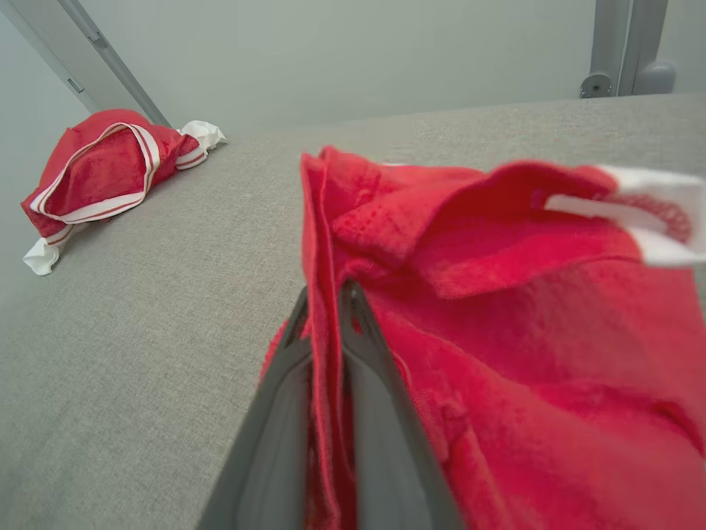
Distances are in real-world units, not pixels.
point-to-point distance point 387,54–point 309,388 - 62.8 centimeters
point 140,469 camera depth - 19.2 centimeters
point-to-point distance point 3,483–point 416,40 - 68.2 centimeters
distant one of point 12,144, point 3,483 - point 12,144
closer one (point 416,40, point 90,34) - point 416,40
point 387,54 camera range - 58.2 centimeters
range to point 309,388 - 7.2 centimeters
